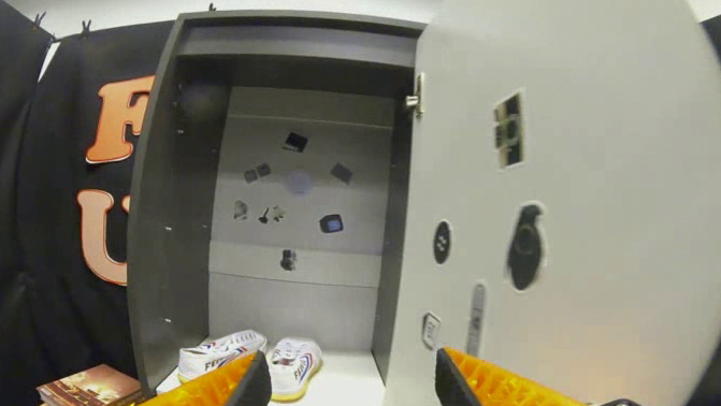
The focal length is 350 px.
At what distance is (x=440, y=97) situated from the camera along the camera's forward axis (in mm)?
344

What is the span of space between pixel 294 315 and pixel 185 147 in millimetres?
413

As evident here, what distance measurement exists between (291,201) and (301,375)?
1.221 ft

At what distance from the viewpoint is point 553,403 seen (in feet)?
0.273

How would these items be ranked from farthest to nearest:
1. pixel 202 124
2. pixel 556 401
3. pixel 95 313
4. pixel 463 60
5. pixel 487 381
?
1. pixel 95 313
2. pixel 202 124
3. pixel 463 60
4. pixel 487 381
5. pixel 556 401

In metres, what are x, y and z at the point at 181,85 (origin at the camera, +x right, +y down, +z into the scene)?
(-0.266, -0.203, 0.449)

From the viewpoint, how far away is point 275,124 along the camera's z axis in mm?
697

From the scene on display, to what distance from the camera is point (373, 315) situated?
2.189 ft

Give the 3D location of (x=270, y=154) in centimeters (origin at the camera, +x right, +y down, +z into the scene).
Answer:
(-18.2, -11.4, 68.9)

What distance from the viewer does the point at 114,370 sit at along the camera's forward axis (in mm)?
617

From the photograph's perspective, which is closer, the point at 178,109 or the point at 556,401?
the point at 556,401

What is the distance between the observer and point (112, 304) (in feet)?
2.503

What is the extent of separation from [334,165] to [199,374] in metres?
0.499

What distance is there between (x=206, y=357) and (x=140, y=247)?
0.651 feet

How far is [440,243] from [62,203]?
3.359 feet

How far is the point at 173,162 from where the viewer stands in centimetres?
46.5

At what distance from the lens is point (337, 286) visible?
66.7 centimetres

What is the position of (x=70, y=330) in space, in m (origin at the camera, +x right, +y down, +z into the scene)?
(-0.865, 0.428, 0.710)

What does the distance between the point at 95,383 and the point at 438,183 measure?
0.860m

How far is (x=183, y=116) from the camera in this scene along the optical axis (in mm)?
476

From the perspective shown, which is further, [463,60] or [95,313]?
[95,313]

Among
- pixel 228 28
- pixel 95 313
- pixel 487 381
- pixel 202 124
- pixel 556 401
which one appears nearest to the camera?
pixel 556 401

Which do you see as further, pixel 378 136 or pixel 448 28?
pixel 378 136
